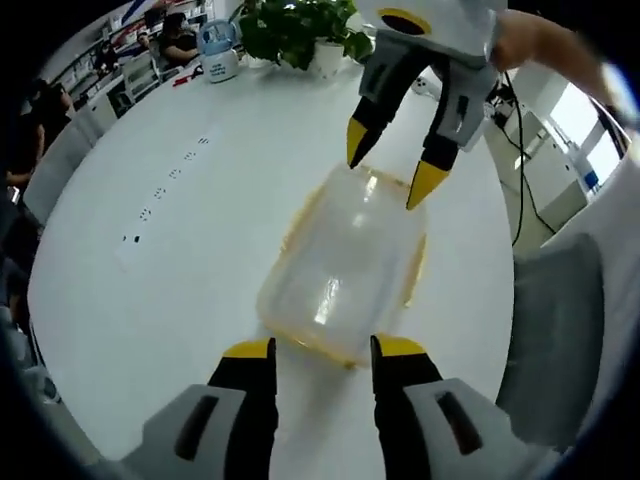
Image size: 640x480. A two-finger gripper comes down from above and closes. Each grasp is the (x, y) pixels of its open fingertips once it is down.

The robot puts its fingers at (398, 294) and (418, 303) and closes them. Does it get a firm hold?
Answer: No

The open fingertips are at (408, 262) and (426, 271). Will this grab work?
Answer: Yes

